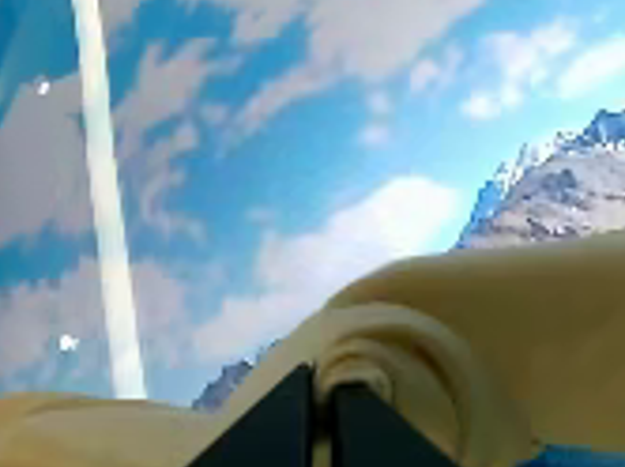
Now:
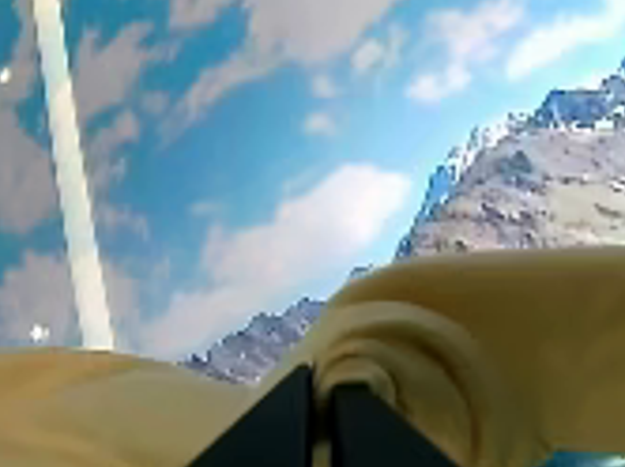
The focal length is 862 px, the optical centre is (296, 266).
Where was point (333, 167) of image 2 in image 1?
[383, 180]
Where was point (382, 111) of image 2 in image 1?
[433, 127]
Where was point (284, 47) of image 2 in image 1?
[340, 63]
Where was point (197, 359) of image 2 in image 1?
[245, 363]
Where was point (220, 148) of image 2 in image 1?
[274, 159]
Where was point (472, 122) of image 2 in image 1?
[521, 140]
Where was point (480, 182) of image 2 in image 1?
[526, 198]
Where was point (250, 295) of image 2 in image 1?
[295, 302]
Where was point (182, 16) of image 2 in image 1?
[245, 33]
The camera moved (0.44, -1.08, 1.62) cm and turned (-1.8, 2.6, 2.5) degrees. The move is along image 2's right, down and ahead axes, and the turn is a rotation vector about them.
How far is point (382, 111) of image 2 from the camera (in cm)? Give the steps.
Same point in image 1: (433, 127)
Lens distortion: small
Without the rotation = (433, 127) rotated by (1.8, -2.6, -2.5) degrees = (387, 95)
Shift in y = 95 − 111 = -16 px
Pixels from centre = 95 − 266 = -171 px
Depth = (focal length × move down − pixels from centre × move ahead) ÷ shift = (862 × (-1.08) − (-171) × 1.62) ÷ (-16) = (-930.96 − (-277.02)) ÷ (-16) = -653.94 ÷ (-16) = 40.9 cm
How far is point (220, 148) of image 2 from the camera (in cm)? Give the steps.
Same point in image 1: (274, 159)
Lens distortion: small
Without the rotation = (274, 159) rotated by (1.8, -2.6, -2.5) degrees = (229, 133)
Shift in y = 133 − 148 = -15 px
Pixels from centre = 133 − 266 = -133 px
Depth = (focal length × move down − pixels from centre × move ahead) ÷ shift = (862 × (-1.08) − (-133) × 1.62) ÷ (-15) = (-930.96 − (-215.46)) ÷ (-15) = -715.5 ÷ (-15) = 47.7 cm
